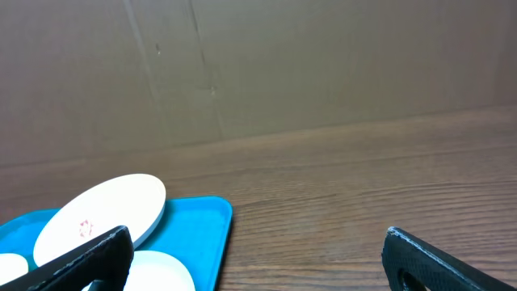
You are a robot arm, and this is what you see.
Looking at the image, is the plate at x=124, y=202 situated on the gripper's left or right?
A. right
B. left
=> B
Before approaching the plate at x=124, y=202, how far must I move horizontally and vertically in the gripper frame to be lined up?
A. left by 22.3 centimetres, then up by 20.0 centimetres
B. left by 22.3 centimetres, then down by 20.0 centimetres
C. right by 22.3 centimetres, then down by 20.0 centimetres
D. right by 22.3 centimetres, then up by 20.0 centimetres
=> B
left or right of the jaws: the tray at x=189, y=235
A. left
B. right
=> A
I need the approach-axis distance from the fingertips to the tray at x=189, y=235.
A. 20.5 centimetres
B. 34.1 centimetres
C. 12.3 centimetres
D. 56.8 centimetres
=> A
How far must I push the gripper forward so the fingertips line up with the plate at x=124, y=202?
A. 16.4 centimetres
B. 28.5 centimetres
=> B
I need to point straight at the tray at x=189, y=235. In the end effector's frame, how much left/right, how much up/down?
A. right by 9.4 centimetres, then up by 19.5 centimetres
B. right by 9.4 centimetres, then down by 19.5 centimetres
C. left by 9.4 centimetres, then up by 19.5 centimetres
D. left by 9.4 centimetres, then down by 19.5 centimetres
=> D
